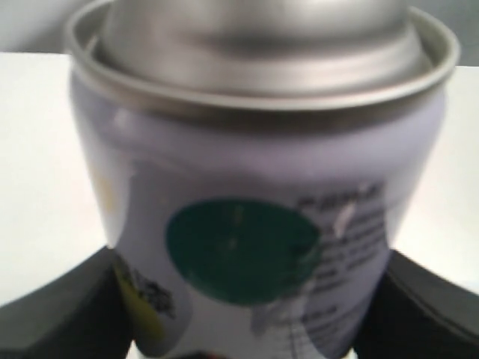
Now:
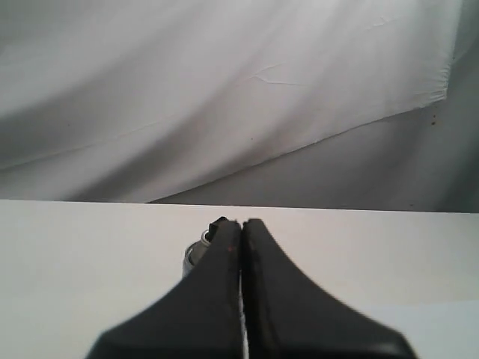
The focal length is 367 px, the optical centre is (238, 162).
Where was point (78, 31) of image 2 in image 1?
out of view
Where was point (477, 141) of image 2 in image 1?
out of view
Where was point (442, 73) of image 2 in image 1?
out of view
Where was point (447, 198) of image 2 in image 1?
out of view
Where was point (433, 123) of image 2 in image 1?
out of view
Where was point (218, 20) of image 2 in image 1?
out of view
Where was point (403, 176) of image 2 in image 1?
out of view
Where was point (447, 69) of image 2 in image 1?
out of view
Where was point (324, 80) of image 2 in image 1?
out of view
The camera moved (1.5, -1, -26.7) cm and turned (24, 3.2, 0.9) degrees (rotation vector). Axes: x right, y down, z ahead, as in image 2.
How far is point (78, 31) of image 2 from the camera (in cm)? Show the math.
In image 1: out of view, so can't triangulate
Depth by eye ≈ 81.7 cm
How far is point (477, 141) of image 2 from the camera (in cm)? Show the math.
In image 1: out of view, so can't triangulate
Depth by eye ≈ 105.3 cm
